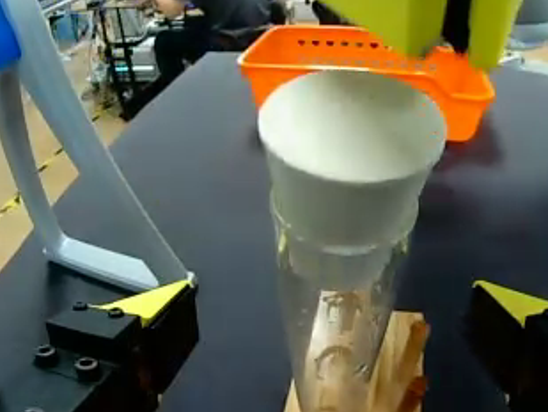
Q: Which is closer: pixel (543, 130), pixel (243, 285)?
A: Pixel (243, 285)
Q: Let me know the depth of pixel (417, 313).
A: 24.3 cm
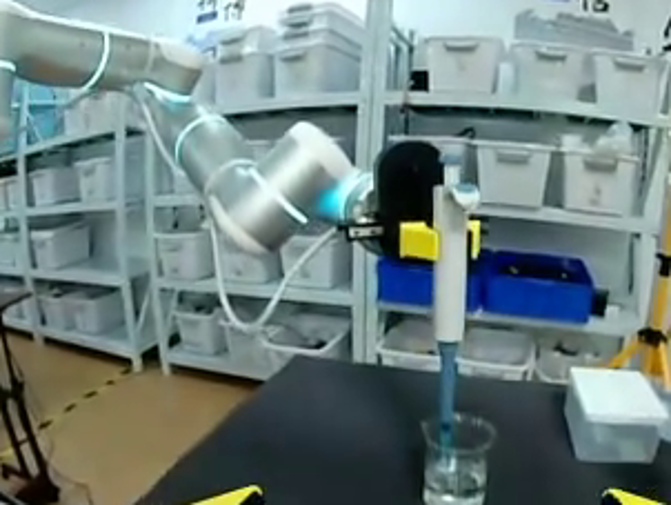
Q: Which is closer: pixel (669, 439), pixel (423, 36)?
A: Pixel (669, 439)
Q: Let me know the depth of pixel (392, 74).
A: 194.0 cm
